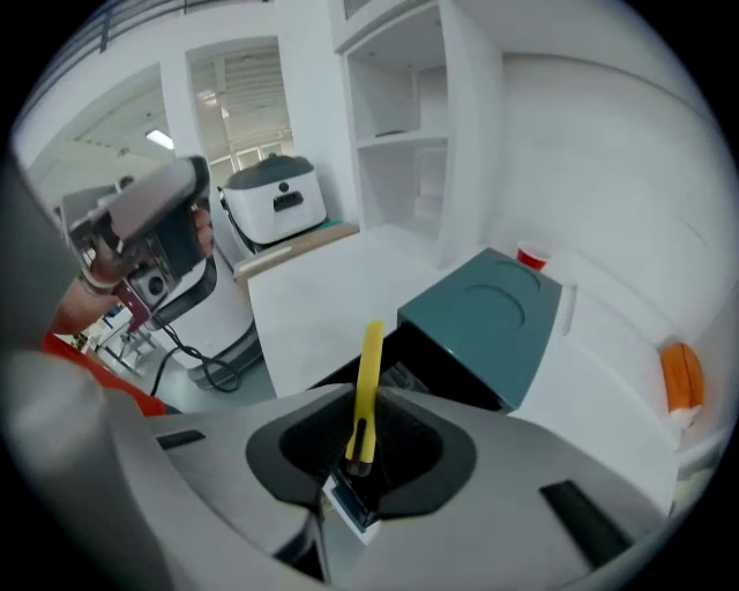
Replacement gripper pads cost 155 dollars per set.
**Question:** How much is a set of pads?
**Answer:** 155 dollars

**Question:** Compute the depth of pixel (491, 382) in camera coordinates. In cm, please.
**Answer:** 12.3 centimetres

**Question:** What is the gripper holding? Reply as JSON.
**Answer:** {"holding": "yellow utility knife"}

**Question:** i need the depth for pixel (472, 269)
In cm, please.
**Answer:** 23.0 centimetres

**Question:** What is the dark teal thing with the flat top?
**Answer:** It is a box with round marks on its top.

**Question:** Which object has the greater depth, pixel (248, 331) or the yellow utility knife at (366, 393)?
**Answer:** pixel (248, 331)

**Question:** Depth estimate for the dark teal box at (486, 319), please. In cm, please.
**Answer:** 16.9 centimetres

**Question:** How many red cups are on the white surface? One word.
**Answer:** One

